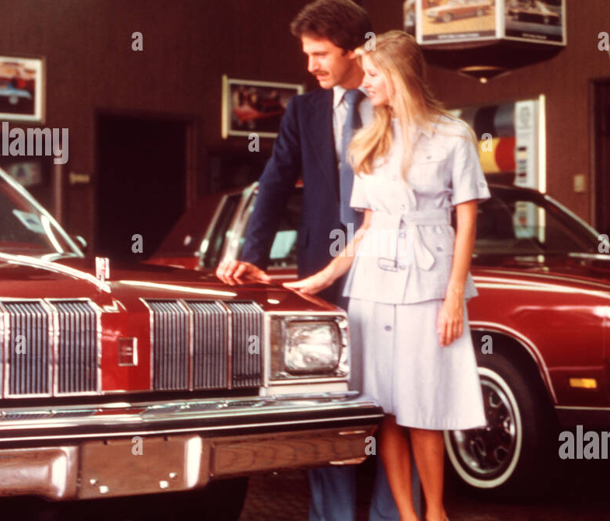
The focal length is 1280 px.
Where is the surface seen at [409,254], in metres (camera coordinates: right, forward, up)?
(0.33, 4.05, 0.02)

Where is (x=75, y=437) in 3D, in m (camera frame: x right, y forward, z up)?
(-0.58, 3.27, -0.45)

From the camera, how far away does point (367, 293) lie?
4115 millimetres

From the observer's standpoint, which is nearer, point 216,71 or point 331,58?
point 331,58

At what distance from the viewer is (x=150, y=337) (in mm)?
3469

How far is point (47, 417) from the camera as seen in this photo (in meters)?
3.27

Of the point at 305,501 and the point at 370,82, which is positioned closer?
the point at 370,82

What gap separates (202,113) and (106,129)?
92cm

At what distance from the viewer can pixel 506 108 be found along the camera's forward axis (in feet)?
37.3

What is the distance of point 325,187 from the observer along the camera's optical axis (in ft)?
14.6

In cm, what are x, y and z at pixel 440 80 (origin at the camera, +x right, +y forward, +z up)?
(129, 1225, 172)

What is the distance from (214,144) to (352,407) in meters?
8.42

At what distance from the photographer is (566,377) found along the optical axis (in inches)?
198

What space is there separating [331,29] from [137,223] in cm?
790

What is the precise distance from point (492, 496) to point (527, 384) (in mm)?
523

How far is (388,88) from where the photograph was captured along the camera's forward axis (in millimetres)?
4102

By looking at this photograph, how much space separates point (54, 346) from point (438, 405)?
1.30m

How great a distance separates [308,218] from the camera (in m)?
4.54

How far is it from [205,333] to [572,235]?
3.15 metres

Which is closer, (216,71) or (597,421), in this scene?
(597,421)

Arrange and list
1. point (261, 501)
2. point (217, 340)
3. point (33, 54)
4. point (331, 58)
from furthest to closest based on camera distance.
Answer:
point (33, 54), point (261, 501), point (331, 58), point (217, 340)

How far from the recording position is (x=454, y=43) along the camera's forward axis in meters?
6.77

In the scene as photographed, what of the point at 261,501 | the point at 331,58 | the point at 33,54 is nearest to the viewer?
the point at 331,58
